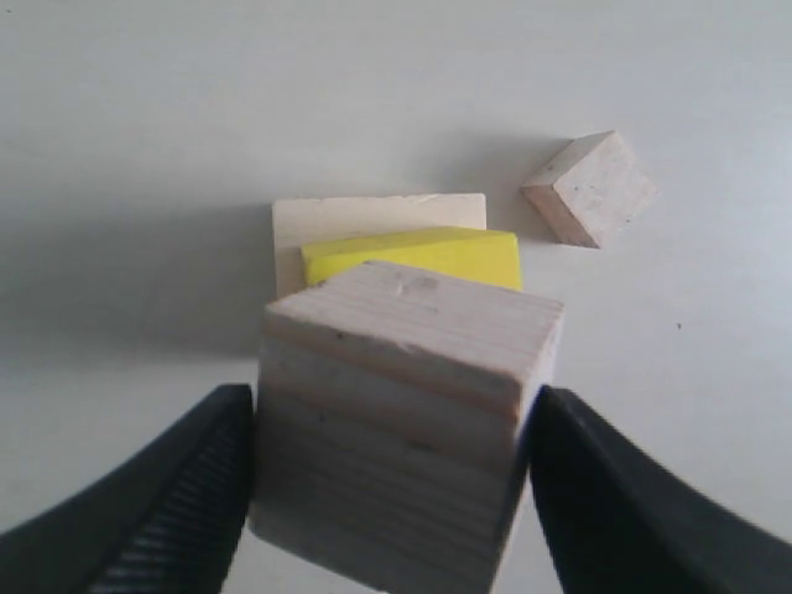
Which one is more distant from the lens: the small cube at pixel 592,188 or the yellow cube at pixel 474,254?
small cube
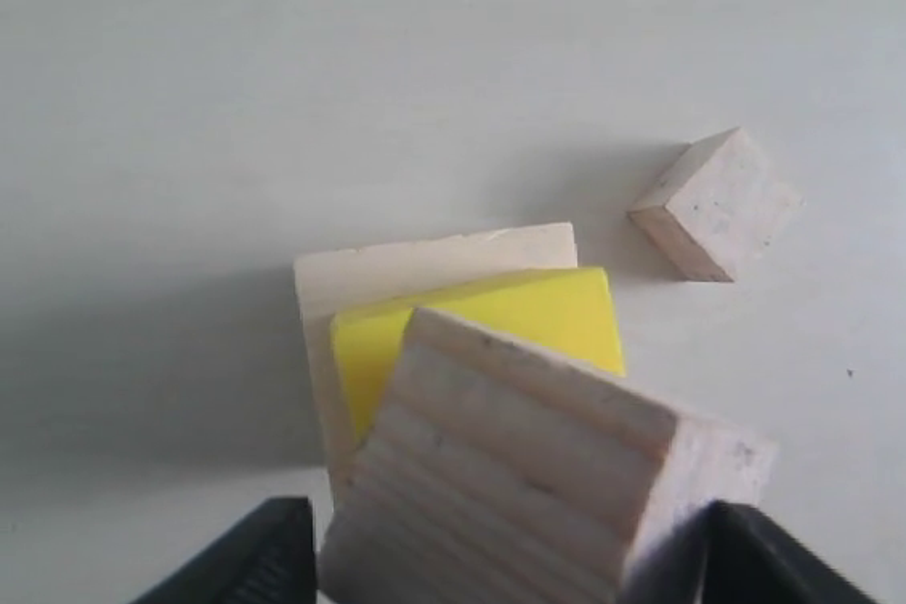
Which one is more distant from the lens: the yellow cube at pixel 554,308 or the small cube at pixel 722,204?
small cube
